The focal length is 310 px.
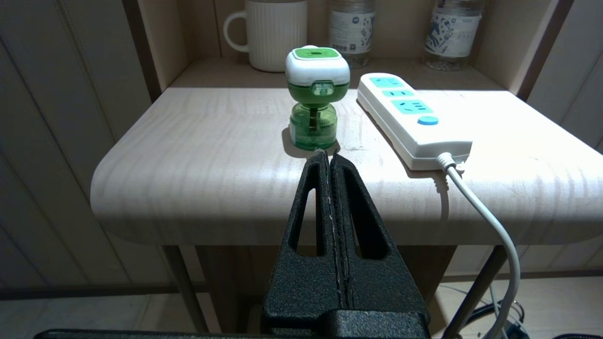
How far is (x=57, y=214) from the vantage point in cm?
83.7

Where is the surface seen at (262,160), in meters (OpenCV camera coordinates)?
(-0.036, -0.014, 0.276)

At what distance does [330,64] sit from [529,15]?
0.31 metres

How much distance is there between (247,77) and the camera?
449 mm

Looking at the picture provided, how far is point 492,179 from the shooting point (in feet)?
0.86

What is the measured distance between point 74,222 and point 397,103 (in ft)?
3.06

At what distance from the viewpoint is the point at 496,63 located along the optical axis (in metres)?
0.44

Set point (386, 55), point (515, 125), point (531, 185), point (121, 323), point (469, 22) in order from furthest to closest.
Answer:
point (121, 323) → point (386, 55) → point (469, 22) → point (515, 125) → point (531, 185)

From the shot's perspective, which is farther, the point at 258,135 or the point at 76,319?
the point at 76,319

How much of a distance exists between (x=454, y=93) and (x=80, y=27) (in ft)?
2.09

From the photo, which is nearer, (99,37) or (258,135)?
(258,135)

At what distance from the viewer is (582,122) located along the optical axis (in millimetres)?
643

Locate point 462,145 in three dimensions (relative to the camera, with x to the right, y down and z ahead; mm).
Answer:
(132, -26, 254)

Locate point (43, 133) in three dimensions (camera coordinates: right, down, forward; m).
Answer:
(-0.575, -0.096, 0.683)

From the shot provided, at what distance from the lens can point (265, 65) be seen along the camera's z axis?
1.516 ft

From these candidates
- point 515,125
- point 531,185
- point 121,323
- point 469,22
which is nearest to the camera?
point 531,185

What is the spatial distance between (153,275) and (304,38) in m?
0.90

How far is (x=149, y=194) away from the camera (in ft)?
0.85

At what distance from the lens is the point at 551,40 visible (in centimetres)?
36.5

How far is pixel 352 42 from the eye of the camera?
1.503 feet

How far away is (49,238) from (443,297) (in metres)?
1.16

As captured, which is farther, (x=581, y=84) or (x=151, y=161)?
(x=581, y=84)

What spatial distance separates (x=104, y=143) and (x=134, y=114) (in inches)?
4.60
